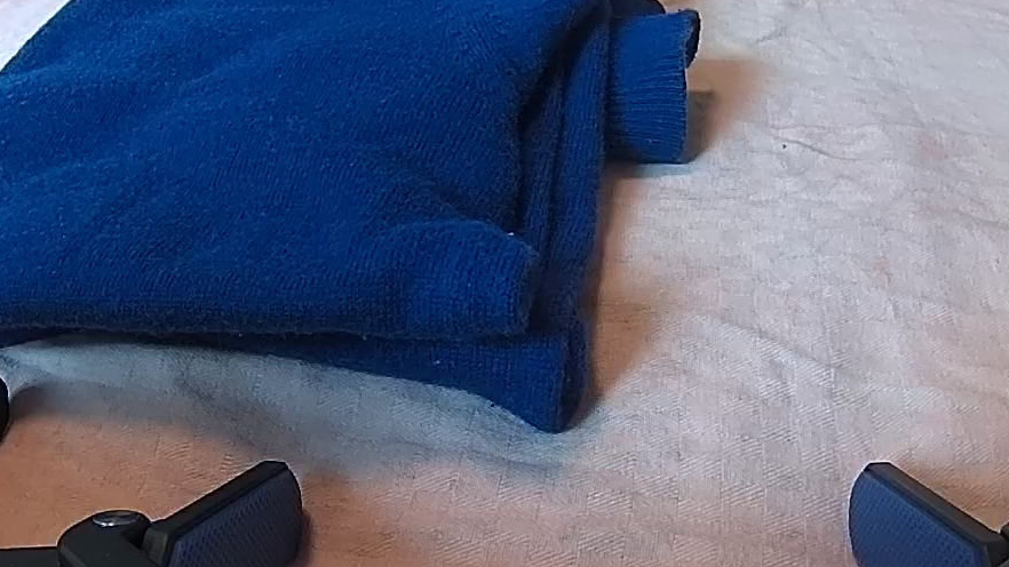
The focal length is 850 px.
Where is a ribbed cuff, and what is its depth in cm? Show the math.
Position in the image: (660, 82)
Opposite edges: (609, 74), (686, 83)
Size in pixels = √((686 - 609)² + (83 - 74)²) = 78 px
True size ≈ 2.1 cm
Distance from the camera = focal length · true size / size in pixels = 850 · 2.1 / 78 = 22.9 cm
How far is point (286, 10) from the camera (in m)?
0.239
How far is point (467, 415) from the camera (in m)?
0.159
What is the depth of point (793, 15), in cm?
32.6
